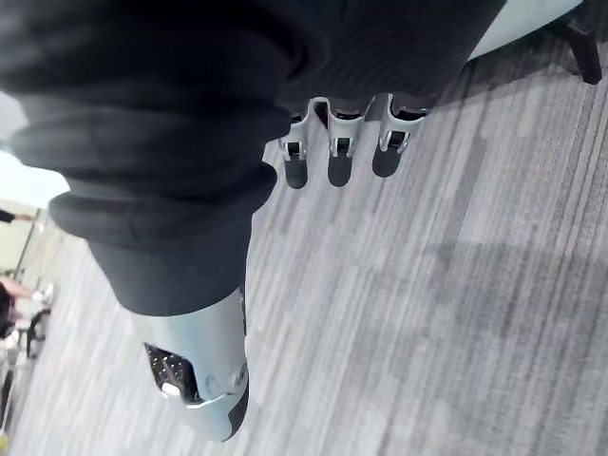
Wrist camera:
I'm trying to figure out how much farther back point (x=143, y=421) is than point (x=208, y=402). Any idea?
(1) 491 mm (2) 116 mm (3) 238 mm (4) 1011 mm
(4)
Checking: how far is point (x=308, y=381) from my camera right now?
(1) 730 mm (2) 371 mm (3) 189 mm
(1)
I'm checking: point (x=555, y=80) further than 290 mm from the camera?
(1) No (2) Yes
(2)
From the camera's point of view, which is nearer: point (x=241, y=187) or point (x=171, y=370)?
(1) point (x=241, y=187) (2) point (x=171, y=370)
(1)
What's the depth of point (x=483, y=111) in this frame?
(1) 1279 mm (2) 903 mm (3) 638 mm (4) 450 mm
(3)
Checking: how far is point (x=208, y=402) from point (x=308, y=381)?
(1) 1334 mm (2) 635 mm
(2)
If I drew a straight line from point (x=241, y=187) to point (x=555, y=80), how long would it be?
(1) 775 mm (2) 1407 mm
(1)
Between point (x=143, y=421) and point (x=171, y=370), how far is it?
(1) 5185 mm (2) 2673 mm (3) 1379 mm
(3)
